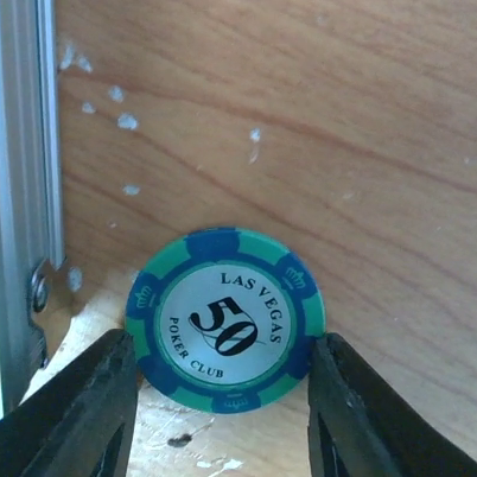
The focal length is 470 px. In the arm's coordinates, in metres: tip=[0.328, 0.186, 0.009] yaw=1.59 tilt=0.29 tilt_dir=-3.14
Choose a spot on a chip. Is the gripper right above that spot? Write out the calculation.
Chip: pixel (226, 316)
Spot straight below the gripper: (228, 350)
Error right in the image ≈ 0.000 m
Error up in the image ≈ 0.008 m
Image right, in the arm's axes = (cos(yaw), sin(yaw)) = (cos(1.59), sin(1.59)) = (-0.019, 1.000)
Image up, in the arm's axes = (-sin(yaw), cos(yaw)) = (-1.000, -0.019)
Move = error right · image right + error up · image up = 0.000 · (-0.019, 1.000) + 0.008 · (-1.000, -0.019) = (-0.008, 0.000) m
Target = tip + move = (0.328, 0.186) + (-0.008, 0.000) = (0.320, 0.186) m
Distance to move = √((-0.008)² + 0.000²) = 0.008 m
Lined up (within 0.02 m)? 0.008 < 0.02, so yes
